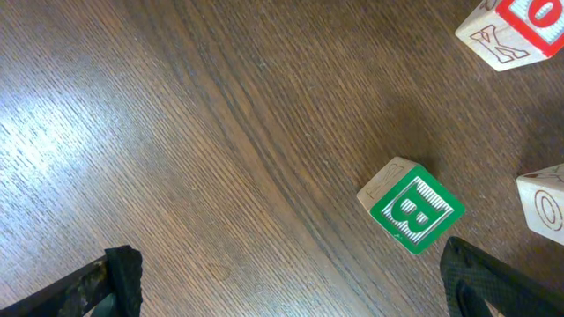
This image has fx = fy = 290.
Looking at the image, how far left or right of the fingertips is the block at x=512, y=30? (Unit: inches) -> right 4.6
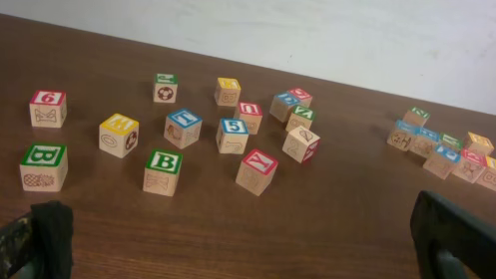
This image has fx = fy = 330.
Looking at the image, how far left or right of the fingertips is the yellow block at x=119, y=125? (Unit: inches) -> left 4.7
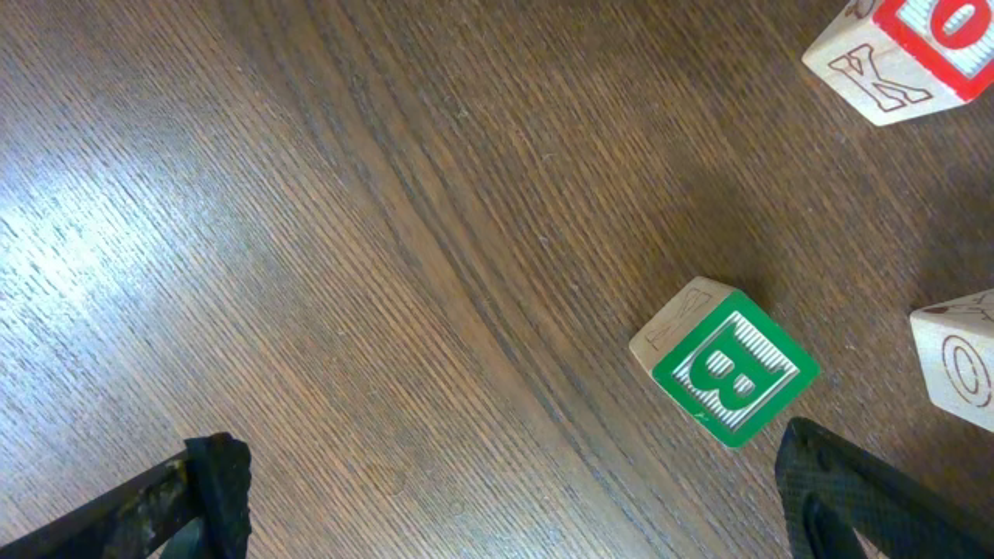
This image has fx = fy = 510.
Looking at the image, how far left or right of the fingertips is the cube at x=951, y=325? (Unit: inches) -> right 6.1
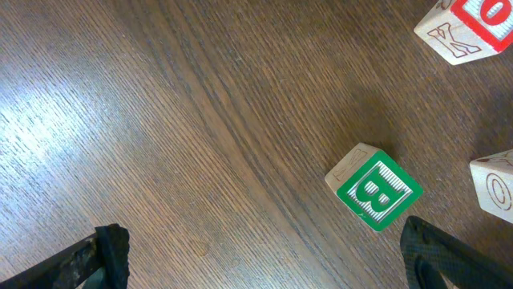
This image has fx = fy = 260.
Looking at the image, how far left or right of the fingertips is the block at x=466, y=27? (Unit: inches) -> right 4.6
